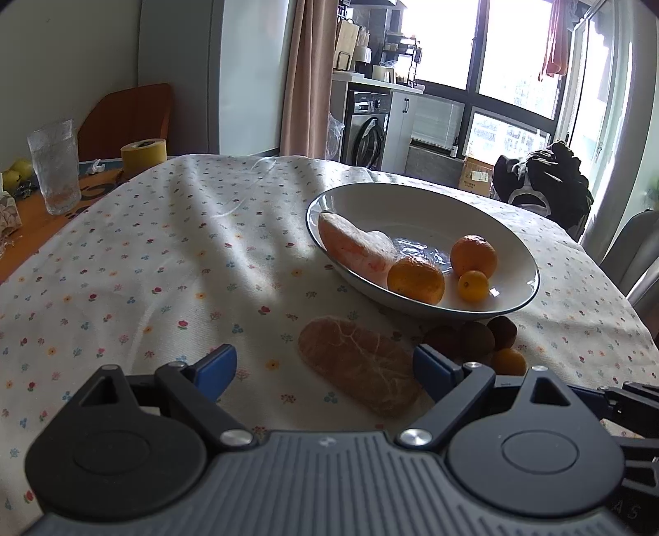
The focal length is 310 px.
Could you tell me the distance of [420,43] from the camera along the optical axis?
82.82 inches

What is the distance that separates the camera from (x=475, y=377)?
0.283ft

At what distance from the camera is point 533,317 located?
225mm

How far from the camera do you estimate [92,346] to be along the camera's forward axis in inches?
6.12

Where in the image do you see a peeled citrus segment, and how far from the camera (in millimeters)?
(359, 365), 153 millimeters

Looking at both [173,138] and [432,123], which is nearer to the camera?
[173,138]

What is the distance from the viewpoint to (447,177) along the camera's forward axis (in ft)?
8.211

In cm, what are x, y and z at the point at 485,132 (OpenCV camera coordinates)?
(143.4, -127.7, 226.5)

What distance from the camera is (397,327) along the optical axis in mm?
200

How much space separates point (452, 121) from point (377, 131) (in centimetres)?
106.5

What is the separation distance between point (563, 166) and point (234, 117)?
122.6 centimetres

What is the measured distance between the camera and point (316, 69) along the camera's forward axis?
3.399ft

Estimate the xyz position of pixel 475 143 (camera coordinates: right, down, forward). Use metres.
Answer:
(1.356, -1.193, 2.358)

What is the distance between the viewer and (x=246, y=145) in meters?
1.004

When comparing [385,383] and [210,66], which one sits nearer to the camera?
[385,383]

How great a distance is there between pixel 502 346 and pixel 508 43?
2.860m

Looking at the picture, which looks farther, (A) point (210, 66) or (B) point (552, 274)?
(A) point (210, 66)

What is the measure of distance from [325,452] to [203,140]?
104.6 centimetres

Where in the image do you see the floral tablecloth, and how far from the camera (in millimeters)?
(164, 255), 241 millimeters
